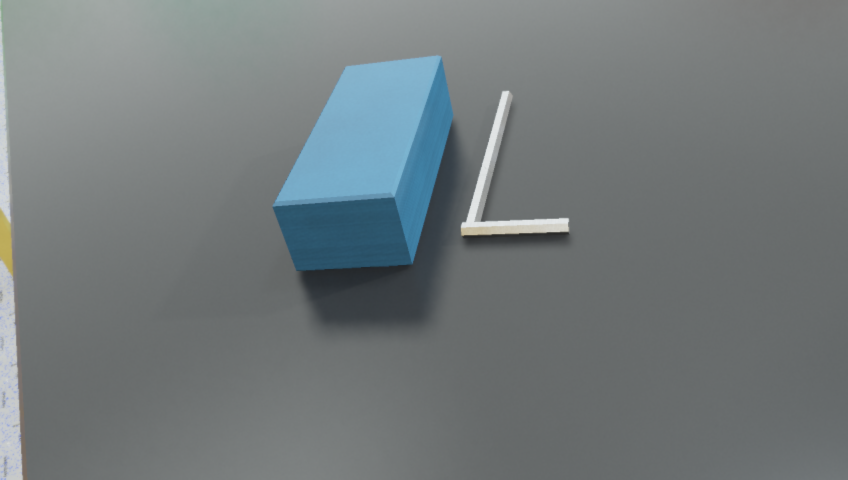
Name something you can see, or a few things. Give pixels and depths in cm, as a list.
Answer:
- block (368, 168): 22.8 cm

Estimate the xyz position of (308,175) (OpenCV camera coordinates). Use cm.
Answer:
(-3.2, -1.8, 23.1)

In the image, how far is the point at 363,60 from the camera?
1.140 ft

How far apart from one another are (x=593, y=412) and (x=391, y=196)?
7.5cm

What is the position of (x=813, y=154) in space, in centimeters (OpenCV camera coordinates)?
(10.8, -2.4, 23.3)

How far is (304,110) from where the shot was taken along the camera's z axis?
32.1 cm

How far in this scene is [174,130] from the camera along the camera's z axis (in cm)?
33.0

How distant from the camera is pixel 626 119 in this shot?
0.268m

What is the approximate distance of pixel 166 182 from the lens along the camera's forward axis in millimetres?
297

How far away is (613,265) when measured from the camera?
212 millimetres

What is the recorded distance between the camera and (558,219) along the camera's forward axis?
0.226m

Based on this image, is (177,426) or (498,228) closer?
(177,426)

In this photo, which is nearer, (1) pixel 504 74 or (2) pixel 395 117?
(2) pixel 395 117

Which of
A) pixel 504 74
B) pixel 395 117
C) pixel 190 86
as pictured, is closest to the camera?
pixel 395 117

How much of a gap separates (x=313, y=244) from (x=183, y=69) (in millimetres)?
187

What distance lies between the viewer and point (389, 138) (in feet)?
0.783

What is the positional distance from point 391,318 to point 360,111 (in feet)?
0.242
